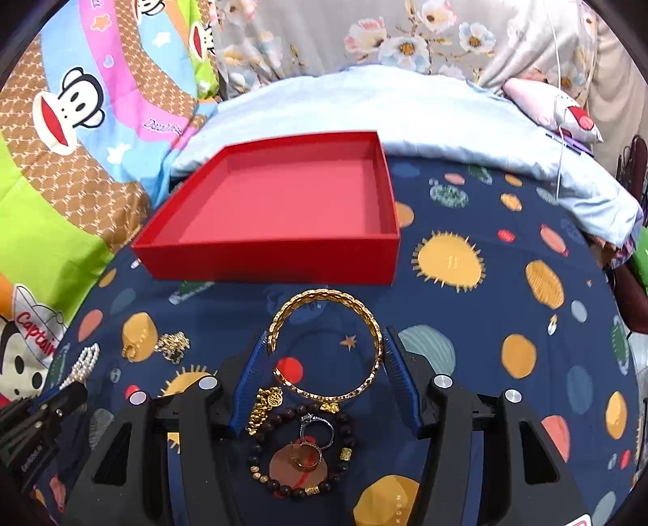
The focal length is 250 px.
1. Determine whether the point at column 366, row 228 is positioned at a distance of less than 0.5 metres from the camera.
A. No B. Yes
B
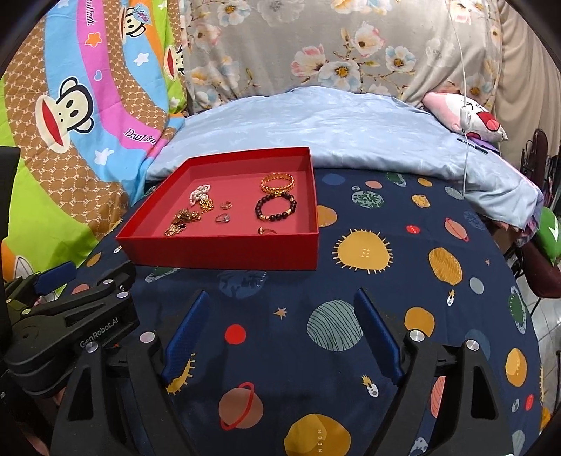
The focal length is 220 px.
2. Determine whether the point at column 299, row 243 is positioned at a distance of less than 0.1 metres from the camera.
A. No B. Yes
A
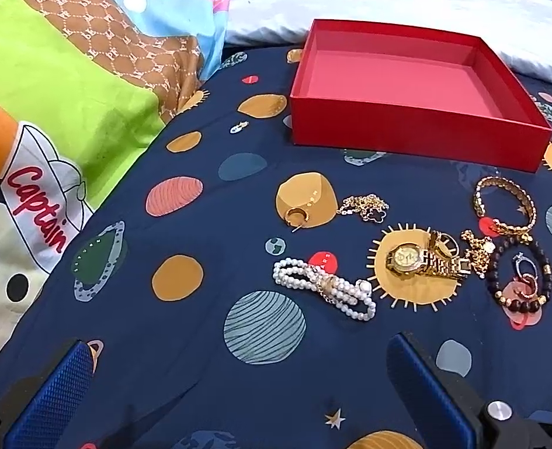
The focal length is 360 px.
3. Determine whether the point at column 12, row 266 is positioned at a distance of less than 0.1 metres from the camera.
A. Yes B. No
B
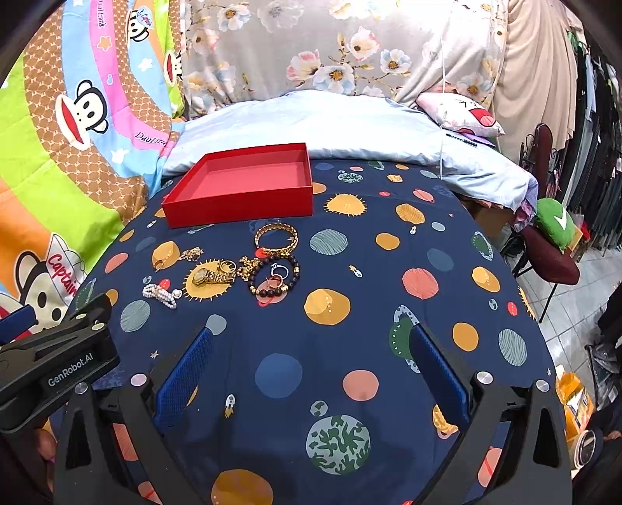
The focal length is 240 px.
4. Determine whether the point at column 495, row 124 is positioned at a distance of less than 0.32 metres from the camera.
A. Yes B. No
B
